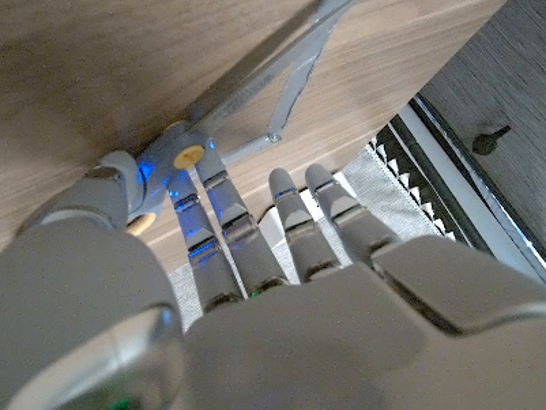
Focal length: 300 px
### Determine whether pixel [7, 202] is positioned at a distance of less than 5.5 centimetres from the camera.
No.

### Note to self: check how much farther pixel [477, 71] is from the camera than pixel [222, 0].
~124.6 centimetres.

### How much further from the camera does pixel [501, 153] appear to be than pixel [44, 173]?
~126.1 centimetres.

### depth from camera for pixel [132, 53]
~7.9 centimetres.

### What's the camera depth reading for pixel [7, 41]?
~5.8 centimetres.

